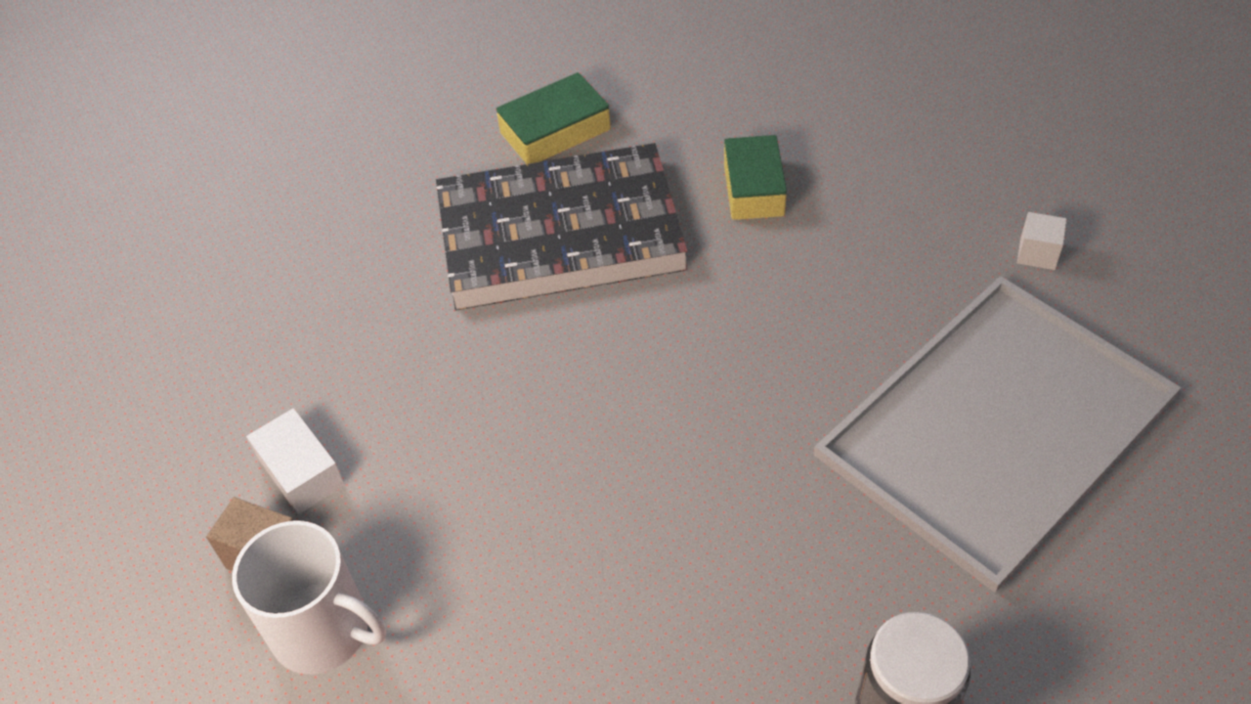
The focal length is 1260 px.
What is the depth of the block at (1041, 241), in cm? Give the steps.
Actual size ≈ 5.3 cm
Edges: (1037, 266), (1046, 215)
Size in the image = √((1046 − 1037)² + (266 − 215)²) = 52 px
Distance = focal length × actual size ÷ size in the image = 1260 × 5.3 ÷ 52 = 128.4 cm
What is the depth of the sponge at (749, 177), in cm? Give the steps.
Actual size ≈ 6.1 cm
Edges: (726, 179), (782, 175)
Size in the image = √((782 − 726)² + (179 − 175)²) = 56 px
Distance = focal length × actual size ÷ size in the image = 1260 × 6.1 ÷ 56 = 137.2 cm
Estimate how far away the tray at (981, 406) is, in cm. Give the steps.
Actual size ≈ 21.1 cm
Edges: (920, 350), (1081, 499)
Size in the image = √((1081 − 920)² + (499 − 350)²) = 219 px
Distance = focal length × actual size ÷ size in the image = 1260 × 21.1 ÷ 219 = 121.4 cm
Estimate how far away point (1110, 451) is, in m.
1.17
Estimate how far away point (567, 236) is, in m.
1.34
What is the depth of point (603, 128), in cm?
147.0
